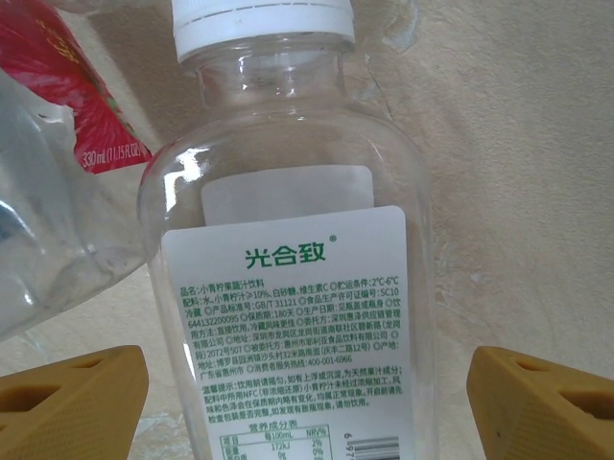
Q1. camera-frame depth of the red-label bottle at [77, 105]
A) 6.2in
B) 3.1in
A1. B

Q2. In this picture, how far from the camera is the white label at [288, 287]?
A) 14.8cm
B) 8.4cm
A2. B

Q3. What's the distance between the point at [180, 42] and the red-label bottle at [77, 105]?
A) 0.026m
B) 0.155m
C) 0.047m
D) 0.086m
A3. A

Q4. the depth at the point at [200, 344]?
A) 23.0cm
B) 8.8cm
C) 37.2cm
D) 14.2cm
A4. B

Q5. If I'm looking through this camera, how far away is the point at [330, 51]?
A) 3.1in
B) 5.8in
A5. A

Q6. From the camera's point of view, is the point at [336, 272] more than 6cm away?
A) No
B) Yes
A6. B

